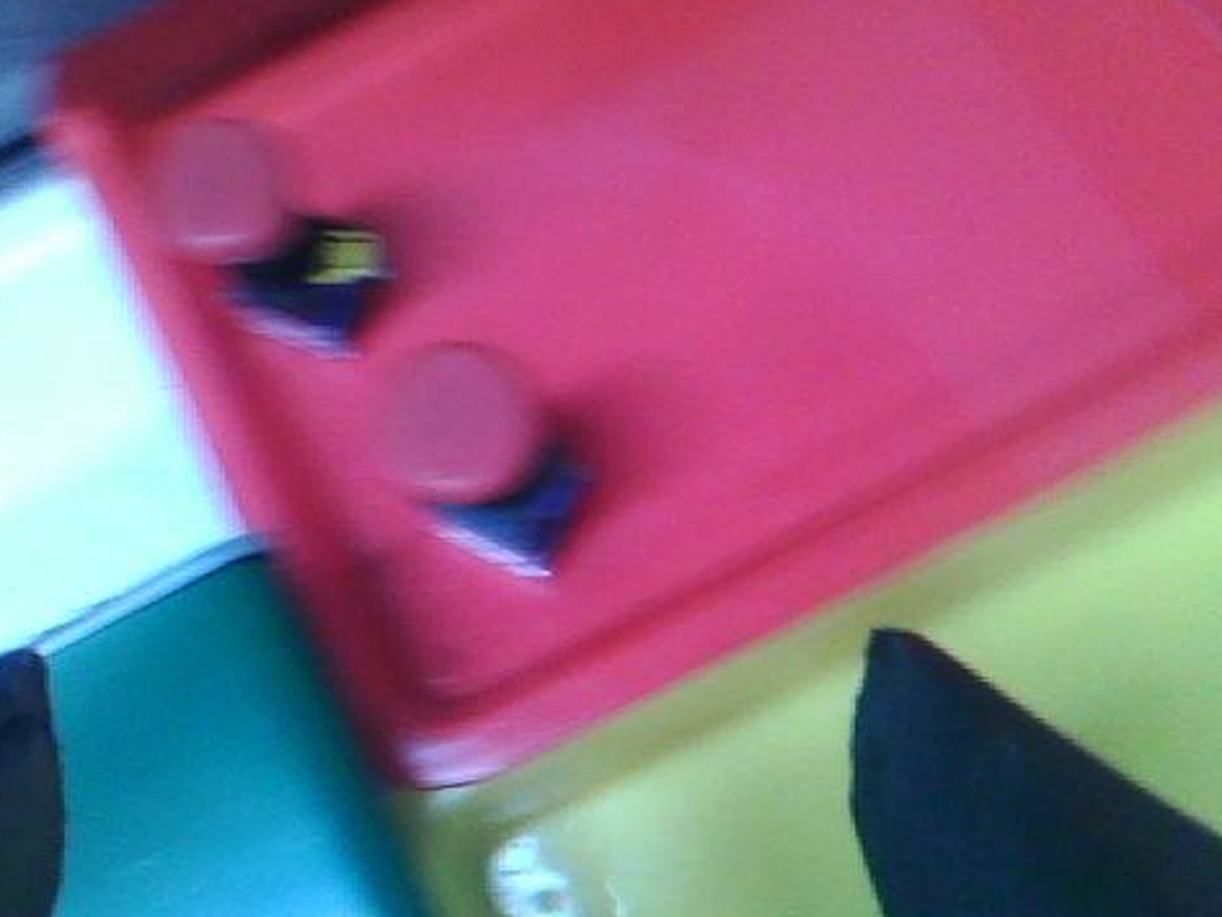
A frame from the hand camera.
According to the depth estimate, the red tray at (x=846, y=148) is 36.6 cm from the camera.
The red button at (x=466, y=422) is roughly 3.5 cm across.
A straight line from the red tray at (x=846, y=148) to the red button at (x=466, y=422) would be 16.1 cm long.
